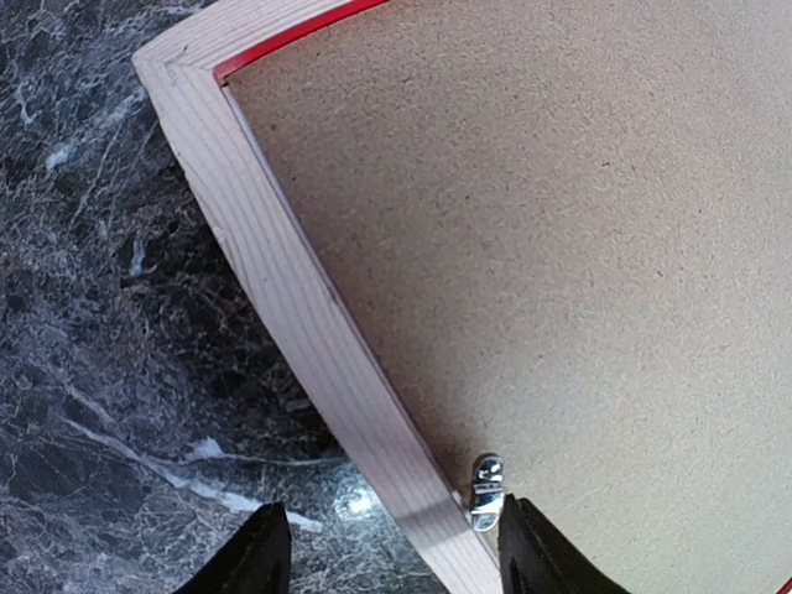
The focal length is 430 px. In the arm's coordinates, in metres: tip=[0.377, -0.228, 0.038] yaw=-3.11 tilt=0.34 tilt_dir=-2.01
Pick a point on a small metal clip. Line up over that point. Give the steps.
Small metal clip: at (488, 495)
Going straight down, the gripper lands at: (391, 510)
Offset right in the picture ≈ 0.025 m
Offset up in the picture ≈ 0.001 m
Picture right, in the arm's axes = (cos(yaw), sin(yaw)) = (cos(-3.11), sin(-3.11)) = (-1.000, -0.032)
Picture up, in the arm's axes = (-sin(yaw), cos(yaw)) = (0.032, -1.000)
Move = offset right × picture right + offset up × picture up = 0.025 × (-1.000, -0.032) + 0.001 × (0.032, -1.000) = (-0.025, -0.002) m
Goal = tip + move = (0.377, -0.228) + (-0.025, -0.002) = (0.352, -0.230) m
Distance to move = √((-0.025)² + (-0.002)²) = 0.025 m
Lined up before the move (within 0.02 m)? 0.025 ≥ 0.02, so no
